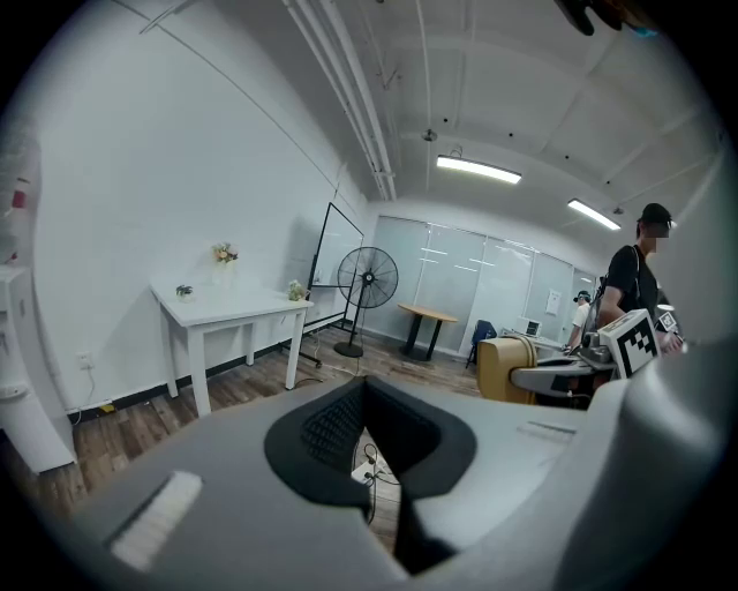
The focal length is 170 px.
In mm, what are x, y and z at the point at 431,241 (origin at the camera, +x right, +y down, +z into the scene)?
(1316, -1040, 3266)

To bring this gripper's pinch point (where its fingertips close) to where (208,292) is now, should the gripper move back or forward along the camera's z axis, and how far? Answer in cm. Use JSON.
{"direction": "forward", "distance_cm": 71.5}

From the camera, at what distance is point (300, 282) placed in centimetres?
203.4

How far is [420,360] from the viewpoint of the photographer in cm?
256.4

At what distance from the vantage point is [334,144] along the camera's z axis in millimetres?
1901

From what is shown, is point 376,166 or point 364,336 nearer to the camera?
point 376,166

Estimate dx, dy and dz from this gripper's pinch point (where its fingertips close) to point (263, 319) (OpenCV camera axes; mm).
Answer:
(-560, 83, 748)

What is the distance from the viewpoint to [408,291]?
11.127 ft

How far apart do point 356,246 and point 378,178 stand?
4.195ft

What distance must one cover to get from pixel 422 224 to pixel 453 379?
2.852 meters

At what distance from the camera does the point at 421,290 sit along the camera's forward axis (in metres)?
3.330

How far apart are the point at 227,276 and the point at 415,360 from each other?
258.6 cm

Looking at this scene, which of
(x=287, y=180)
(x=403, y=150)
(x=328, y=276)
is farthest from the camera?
(x=403, y=150)

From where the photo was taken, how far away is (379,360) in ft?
7.547

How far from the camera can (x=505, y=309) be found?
2902 mm

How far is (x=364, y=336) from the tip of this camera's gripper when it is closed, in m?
3.137

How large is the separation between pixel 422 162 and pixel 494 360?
4.067m

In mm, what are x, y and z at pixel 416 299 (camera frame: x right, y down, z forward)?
(1010, 110, 3356)

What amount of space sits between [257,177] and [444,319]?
265.0 centimetres

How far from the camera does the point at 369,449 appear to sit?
2.862 ft

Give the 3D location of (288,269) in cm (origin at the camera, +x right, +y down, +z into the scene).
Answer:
(-82.9, -26.4, 178.2)

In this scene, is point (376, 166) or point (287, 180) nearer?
point (287, 180)

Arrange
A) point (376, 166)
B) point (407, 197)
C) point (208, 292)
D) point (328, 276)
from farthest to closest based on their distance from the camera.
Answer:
point (407, 197) → point (376, 166) → point (328, 276) → point (208, 292)

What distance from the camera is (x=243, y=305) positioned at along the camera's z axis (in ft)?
2.636

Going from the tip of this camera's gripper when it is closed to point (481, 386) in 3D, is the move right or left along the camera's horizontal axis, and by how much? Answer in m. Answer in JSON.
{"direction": "right", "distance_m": 0.176}

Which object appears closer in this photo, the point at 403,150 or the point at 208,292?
the point at 208,292

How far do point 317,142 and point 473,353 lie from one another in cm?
403.9
